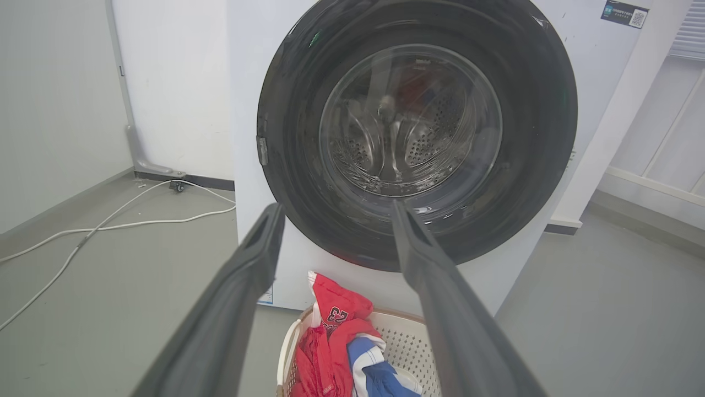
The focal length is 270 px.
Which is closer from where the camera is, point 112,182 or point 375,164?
point 375,164

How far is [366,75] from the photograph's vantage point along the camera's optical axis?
1.414 ft

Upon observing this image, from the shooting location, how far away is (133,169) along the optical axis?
1146mm

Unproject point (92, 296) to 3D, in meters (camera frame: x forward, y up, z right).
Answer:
(0.663, -0.268, -0.660)

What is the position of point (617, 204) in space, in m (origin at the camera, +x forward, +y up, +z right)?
(1.403, -0.067, 1.449)

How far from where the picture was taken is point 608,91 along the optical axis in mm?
398

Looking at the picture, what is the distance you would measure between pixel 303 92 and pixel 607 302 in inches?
44.72

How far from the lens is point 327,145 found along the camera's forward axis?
1.607 ft

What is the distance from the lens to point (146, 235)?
2.930ft

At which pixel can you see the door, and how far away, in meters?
[297, 111], 0.426 meters

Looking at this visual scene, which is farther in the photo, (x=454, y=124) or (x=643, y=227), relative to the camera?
(x=643, y=227)

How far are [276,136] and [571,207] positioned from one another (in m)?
1.308

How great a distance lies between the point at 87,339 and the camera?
56.7 centimetres

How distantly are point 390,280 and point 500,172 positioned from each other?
320mm

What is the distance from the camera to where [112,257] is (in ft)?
2.579

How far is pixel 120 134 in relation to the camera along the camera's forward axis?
3.425 ft

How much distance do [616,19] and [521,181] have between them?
0.262 meters

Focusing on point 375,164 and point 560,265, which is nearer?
point 375,164
